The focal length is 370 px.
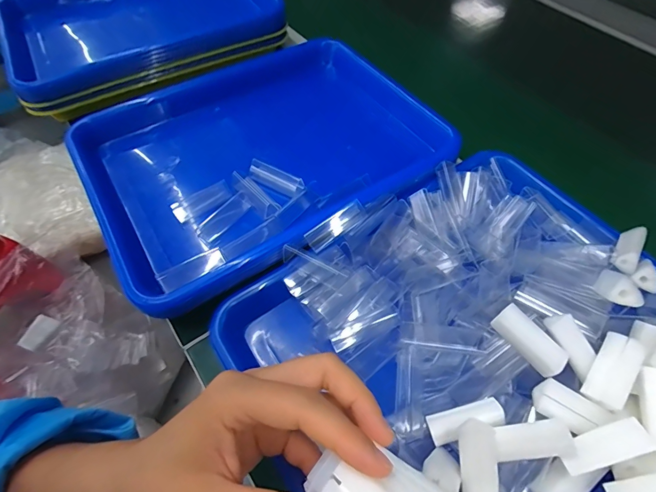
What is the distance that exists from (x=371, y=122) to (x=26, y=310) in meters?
0.723

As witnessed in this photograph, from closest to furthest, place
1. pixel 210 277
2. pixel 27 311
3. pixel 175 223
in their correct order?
pixel 210 277 → pixel 175 223 → pixel 27 311

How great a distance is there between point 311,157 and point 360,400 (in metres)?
0.361

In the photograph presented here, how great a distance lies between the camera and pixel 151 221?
0.339 meters

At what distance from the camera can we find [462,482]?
21.5cm

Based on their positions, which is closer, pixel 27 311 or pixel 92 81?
pixel 92 81

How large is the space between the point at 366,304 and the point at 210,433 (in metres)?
0.160

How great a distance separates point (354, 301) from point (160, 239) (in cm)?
17.9

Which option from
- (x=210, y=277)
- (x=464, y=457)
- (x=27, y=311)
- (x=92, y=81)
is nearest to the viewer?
(x=464, y=457)

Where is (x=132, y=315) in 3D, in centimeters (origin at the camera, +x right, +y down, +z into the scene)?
(-42.6, 15.1, 80.7)

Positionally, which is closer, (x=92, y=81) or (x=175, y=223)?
(x=175, y=223)

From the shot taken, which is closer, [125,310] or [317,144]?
[317,144]

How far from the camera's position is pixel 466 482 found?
214 millimetres

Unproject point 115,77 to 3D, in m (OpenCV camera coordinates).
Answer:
(-0.238, -0.189, 0.415)

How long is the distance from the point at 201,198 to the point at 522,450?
1.027ft

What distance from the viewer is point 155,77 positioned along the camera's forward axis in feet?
1.454

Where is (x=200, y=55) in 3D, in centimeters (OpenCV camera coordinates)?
(-15.7, -23.4, 45.5)

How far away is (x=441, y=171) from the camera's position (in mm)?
348

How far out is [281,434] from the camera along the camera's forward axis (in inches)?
8.13

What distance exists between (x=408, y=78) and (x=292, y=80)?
70.23 inches

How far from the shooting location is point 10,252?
646 mm

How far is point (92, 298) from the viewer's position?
2.454 ft

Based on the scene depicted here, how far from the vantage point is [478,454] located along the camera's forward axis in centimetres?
21.4
